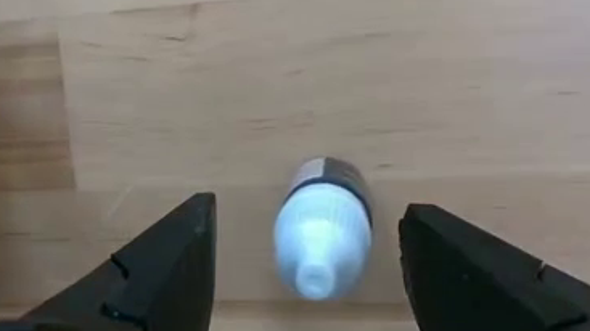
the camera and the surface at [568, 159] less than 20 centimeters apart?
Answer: Yep.
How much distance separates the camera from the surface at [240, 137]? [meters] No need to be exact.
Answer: 0.13
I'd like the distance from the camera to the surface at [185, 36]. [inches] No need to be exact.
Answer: 5
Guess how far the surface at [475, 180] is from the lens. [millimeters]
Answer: 128
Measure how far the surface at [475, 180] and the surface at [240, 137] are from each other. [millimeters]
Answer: 59
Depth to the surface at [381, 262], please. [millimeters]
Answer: 136
